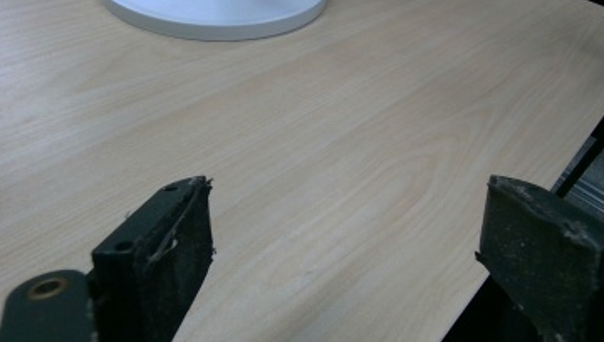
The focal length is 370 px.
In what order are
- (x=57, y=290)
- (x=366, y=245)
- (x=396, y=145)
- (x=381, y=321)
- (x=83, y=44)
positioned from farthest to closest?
(x=83, y=44) > (x=396, y=145) > (x=366, y=245) > (x=381, y=321) > (x=57, y=290)

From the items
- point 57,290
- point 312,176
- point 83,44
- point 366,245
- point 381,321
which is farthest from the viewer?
point 83,44

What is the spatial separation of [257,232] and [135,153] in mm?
83

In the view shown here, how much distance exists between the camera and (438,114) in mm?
248

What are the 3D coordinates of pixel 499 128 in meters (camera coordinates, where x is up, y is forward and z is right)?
(0.029, 0.244, 0.136)

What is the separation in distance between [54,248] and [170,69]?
14.0cm

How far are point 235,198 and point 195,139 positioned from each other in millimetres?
49

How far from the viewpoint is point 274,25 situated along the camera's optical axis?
0.956ft

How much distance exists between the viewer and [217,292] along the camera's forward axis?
0.153m

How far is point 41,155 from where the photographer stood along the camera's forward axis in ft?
0.634

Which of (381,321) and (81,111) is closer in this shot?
(381,321)

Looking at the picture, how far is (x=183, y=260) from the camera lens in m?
0.082

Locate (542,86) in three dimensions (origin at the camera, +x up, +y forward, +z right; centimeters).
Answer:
(6.9, 28.5, 19.6)

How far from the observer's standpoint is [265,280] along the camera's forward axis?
158 mm

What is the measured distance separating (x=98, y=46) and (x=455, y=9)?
1.086 feet

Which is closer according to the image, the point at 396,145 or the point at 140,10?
the point at 396,145

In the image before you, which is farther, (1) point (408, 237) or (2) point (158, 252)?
(1) point (408, 237)

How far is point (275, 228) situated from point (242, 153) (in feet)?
0.174

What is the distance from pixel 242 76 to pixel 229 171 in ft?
0.292

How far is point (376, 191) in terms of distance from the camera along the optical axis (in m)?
0.197

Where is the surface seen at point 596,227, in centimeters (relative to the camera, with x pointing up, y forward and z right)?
(-1.1, 6.6, 5.5)

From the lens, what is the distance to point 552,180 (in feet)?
0.707

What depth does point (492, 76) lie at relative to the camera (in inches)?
11.35
